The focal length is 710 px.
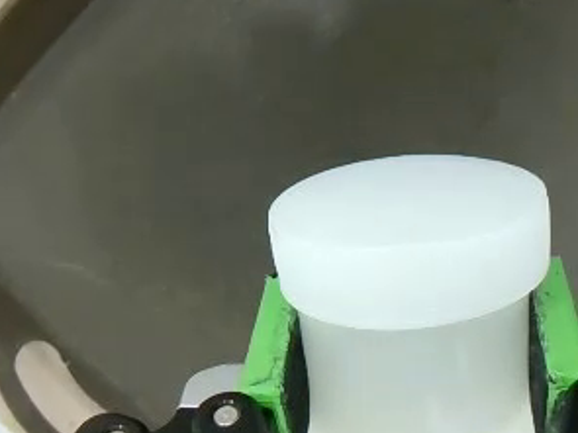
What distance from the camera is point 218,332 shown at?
31.1 centimetres

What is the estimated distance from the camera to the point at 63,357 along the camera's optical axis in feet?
1.125

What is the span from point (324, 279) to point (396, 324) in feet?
0.045

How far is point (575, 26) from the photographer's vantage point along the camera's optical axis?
215mm

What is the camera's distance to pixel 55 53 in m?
0.263

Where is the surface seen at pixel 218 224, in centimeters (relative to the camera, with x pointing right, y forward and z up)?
(-2.8, 28.3, -0.3)

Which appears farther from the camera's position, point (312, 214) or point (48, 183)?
point (48, 183)

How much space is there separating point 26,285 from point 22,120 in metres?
0.086

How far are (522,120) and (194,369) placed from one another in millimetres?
186

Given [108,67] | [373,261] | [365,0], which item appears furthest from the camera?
[108,67]

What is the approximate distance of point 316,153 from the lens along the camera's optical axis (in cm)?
25.9

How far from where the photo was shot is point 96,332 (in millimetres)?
329

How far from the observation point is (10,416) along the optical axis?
15.37 inches

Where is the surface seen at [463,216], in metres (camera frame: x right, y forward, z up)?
(0.028, 0.112, 0.000)

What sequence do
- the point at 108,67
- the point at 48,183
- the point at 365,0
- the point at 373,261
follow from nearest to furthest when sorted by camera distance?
1. the point at 373,261
2. the point at 365,0
3. the point at 108,67
4. the point at 48,183

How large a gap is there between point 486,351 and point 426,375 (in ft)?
0.036

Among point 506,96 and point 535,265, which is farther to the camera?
point 506,96

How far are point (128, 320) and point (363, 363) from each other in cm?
22.1

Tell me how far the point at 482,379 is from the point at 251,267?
180 millimetres

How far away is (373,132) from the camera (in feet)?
0.819

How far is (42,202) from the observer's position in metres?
0.300

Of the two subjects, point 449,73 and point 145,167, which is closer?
point 449,73

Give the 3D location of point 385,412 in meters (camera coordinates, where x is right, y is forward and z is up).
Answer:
(0.016, 0.120, -0.034)
